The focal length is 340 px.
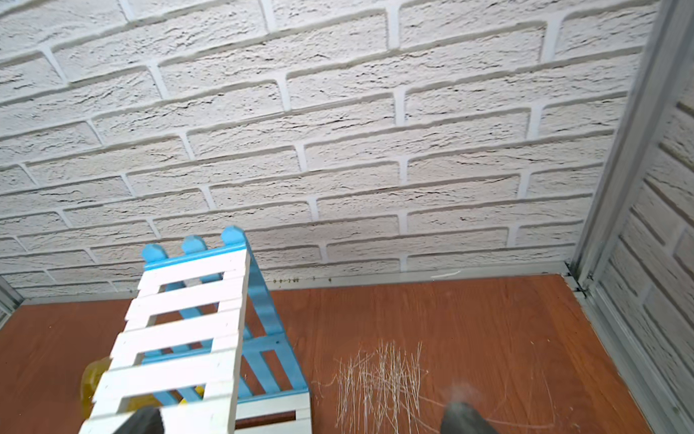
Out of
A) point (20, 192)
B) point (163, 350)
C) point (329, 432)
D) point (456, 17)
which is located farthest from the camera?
point (20, 192)

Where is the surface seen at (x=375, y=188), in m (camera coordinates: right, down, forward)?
(0.040, -0.041, 0.546)

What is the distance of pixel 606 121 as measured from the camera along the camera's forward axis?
48.0cm

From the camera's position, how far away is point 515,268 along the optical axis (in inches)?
24.96

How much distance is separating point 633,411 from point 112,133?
2.534ft

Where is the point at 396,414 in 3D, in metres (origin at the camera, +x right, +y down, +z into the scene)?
(0.062, 0.246, 0.452)

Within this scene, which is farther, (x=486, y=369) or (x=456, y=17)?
(x=486, y=369)

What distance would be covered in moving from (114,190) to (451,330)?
60.2 cm

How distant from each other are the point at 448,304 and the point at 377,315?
4.52 inches

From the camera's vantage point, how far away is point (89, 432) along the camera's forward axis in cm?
19.1

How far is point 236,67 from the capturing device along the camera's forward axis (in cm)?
43.8

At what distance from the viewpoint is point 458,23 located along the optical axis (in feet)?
1.367

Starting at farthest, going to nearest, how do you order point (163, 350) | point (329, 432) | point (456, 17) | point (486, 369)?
point (486, 369), point (329, 432), point (456, 17), point (163, 350)

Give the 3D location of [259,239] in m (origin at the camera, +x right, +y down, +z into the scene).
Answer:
(-0.164, 0.038, 0.610)

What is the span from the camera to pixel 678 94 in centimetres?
39.4

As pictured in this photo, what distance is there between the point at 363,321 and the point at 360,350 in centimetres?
5.1

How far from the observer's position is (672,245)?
0.417 meters

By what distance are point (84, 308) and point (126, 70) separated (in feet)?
1.699

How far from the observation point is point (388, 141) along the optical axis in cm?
50.1

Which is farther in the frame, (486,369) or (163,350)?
(486,369)

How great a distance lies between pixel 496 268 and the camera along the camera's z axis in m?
0.638

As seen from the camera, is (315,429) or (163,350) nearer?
(163,350)

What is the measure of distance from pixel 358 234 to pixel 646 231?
0.368 meters
